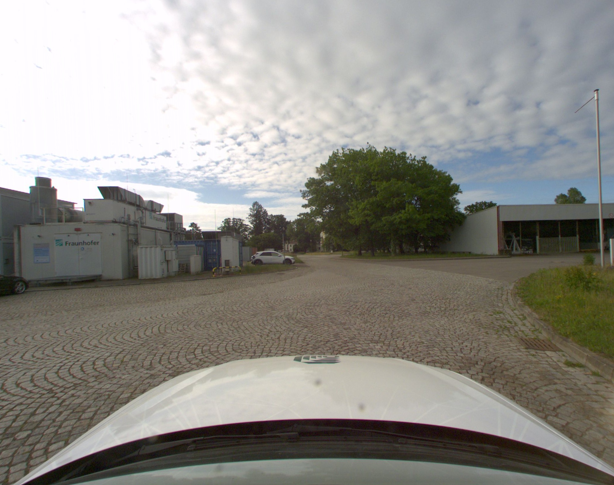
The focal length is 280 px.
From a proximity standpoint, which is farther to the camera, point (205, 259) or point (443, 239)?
point (443, 239)

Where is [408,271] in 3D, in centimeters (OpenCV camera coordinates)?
(628, 176, 1697)

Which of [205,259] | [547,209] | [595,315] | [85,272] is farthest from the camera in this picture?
[547,209]

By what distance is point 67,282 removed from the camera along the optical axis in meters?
17.2

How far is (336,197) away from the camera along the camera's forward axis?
40.5 meters

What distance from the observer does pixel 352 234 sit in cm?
4762

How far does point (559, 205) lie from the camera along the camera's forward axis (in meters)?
31.3

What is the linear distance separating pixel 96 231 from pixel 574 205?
4603 centimetres

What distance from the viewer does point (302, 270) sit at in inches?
904

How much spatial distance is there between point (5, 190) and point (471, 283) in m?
25.9

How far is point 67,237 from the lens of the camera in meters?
17.2

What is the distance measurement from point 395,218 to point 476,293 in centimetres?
2283

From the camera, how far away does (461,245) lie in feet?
123

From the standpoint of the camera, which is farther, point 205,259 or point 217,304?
point 205,259

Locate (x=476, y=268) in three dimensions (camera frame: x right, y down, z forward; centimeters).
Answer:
(1069, 160, 1727)

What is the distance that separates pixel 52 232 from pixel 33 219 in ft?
4.93

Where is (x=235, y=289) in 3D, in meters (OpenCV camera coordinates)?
(-3.41, 2.22, 13.40)

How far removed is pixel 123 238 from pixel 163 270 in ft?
10.4

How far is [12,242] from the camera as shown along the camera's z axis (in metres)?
17.6

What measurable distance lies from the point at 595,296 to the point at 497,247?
2902cm

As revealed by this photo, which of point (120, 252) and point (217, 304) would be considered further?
point (120, 252)

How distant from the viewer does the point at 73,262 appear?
1723cm

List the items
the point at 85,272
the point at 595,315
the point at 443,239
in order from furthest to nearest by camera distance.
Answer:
the point at 443,239, the point at 85,272, the point at 595,315
